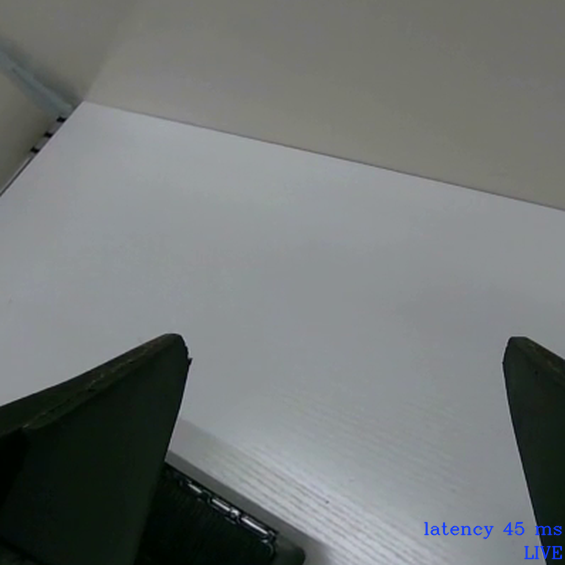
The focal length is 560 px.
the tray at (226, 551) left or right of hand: Left
